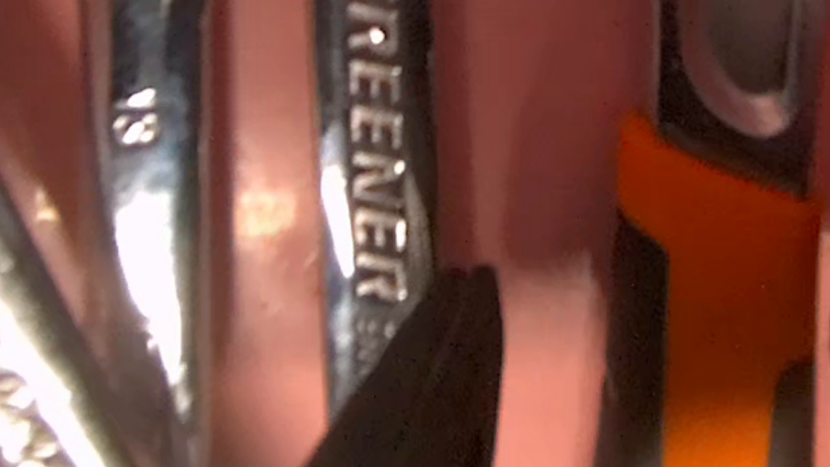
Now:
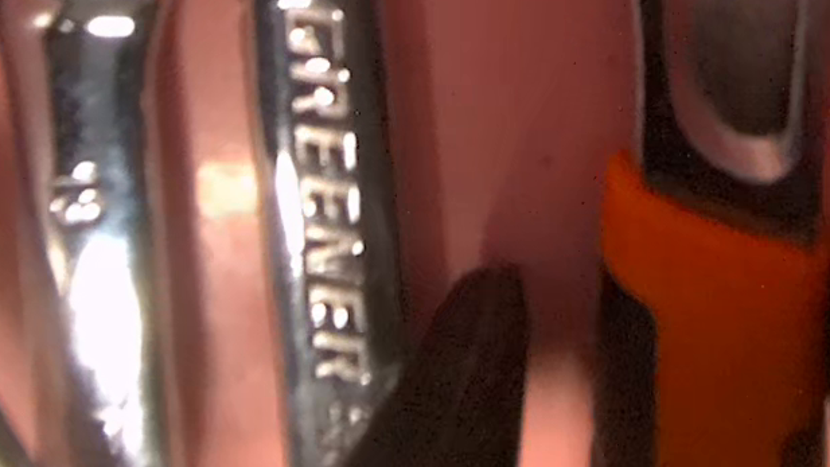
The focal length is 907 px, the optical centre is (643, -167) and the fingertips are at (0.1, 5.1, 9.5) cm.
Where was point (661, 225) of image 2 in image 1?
[671, 171]
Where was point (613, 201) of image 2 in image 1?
[627, 147]
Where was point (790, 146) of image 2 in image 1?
[787, 104]
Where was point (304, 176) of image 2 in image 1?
[355, 107]
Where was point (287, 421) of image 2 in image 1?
[324, 336]
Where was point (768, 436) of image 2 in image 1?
[765, 368]
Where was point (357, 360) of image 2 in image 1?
[394, 278]
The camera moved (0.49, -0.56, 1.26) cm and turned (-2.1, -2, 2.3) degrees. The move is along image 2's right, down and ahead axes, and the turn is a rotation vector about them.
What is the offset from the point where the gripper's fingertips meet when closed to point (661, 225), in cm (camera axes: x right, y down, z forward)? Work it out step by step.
In image 1: (671, 171)
Lens distortion: small
With the camera's turn undone = (671, 171) rotated by (2.1, 2, -2.3) degrees = (715, 132)
Disparity in y = 132 - 225 = -93 px
Pixels from centre = 132 - (-167) = 299 px
Depth = (focal length · move down - pixels from centre · move ahead) / disparity = (907 · (-0.56) - 299 · 1.26) / (-93) = (-507.92 - 376.74) / (-93) = -884.66 / (-93) = 9.5 cm
Right of the camera ≈ 0.2 cm
Down from the camera ≈ 3.8 cm
From the fingertips = (right, down, depth) - fingertips = (0.2, 3.8, 9.5) - (0.1, 5.1, 9.5) = (0.1, -1.3, 0.0) cm
Would closing now pinch that exact spot? maybe
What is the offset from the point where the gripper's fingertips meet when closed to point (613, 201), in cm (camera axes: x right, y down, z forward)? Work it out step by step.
In image 1: (627, 147)
Lens distortion: small
With the camera's turn undone = (627, 147) rotated by (2.1, 2, -2.3) degrees = (670, 110)
Disparity in y = 110 - 201 = -91 px
Pixels from centre = 110 - (-167) = 277 px
Depth = (focal length · move down - pixels from centre · move ahead) / disparity = (907 · (-0.56) - 277 · 1.26) / (-91) = (-507.92 - 349.02) / (-91) = -856.94 / (-91) = 9.4 cm
Right of the camera ≈ -0.3 cm
Down from the camera ≈ 3.6 cm
From the fingertips = (right, down, depth) - fingertips = (-0.3, 3.6, 9.4) - (0.1, 5.1, 9.5) = (-0.4, -1.5, -0.1) cm
Would closing now pinch that exact spot? maybe
